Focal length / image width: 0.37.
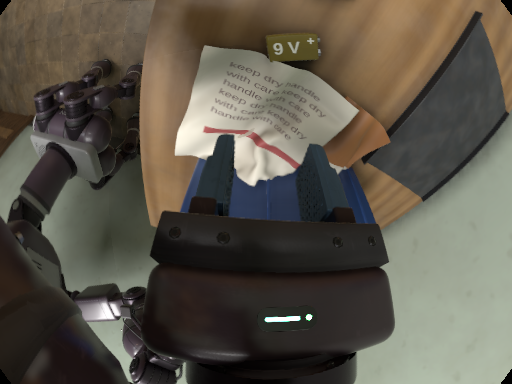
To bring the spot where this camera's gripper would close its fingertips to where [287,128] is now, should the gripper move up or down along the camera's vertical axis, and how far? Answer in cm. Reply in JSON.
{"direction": "up", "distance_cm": 4.5}

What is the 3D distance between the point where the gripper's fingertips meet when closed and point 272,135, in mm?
79

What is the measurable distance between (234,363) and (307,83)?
0.685ft

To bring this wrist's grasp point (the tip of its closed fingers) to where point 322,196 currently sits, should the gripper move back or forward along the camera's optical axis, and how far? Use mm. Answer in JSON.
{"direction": "back", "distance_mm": 38}

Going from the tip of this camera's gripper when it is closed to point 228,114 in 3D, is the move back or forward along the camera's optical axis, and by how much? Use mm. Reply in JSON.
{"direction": "forward", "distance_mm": 53}

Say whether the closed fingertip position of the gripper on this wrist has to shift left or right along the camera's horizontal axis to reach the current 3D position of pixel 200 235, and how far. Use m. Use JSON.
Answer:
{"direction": "left", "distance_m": 0.028}

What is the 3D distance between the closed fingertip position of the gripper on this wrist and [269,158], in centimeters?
9.0

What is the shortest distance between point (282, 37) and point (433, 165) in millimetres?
340

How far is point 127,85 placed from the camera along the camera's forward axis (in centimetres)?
53.8

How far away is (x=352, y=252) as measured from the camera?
6.4 cm

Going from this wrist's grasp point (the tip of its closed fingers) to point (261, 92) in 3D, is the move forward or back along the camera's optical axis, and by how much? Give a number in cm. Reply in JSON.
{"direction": "forward", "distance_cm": 3.3}

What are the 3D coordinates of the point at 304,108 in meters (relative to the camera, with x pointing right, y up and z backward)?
(0.050, 0.087, -0.177)

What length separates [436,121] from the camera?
0.170 m

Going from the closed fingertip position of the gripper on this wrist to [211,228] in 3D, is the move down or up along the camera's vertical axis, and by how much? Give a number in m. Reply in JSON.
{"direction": "down", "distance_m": 0.036}

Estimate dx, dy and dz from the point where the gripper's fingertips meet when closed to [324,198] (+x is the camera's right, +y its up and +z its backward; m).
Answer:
(0.025, -0.026, 0.040)

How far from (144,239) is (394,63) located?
1081mm

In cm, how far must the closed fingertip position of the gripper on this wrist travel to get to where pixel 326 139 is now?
9.6

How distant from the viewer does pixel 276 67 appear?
142mm

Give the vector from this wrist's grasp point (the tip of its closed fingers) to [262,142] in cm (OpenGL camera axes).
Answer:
(-0.2, 3.2, -7.3)

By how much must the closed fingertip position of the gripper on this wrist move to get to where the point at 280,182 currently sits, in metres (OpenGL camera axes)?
(0.021, -0.011, -0.095)
